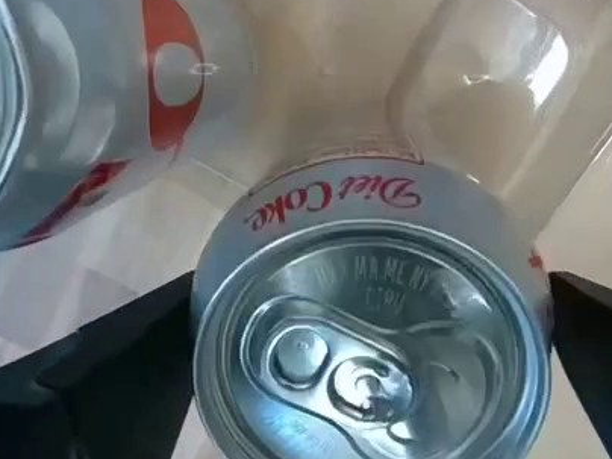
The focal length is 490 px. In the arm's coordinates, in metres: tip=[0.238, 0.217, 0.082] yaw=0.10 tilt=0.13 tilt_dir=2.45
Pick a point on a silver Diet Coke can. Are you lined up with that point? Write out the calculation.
Silver Diet Coke can: pixel (370, 338)
Going straight down, the gripper lands at: (382, 292)
Error right in the picture ≈ -0.001 m
Error up in the picture ≈ 0.006 m, after correcting for the viewing angle (in raw pixels, the point is below the landing spot)
Picture right, in the arm's axes = (cos(yaw), sin(yaw)) = (cos(0.10), sin(0.10)) = (0.995, 0.100)
Picture up, in the arm's axes = (-sin(yaw), cos(yaw)) = (-0.100, 0.995)
Move = error right × picture right + error up × picture up = -0.001 × (0.995, 0.100) + 0.006 × (-0.100, 0.995) = (-0.002, 0.006) m
Target = tip + move = (0.238, 0.217) + (-0.002, 0.006) = (0.236, 0.223) m
Length of the move = √((-0.002)² + 0.006²) = 0.006 m
Lined up (within 0.02 m)? 0.006 < 0.02, so yes
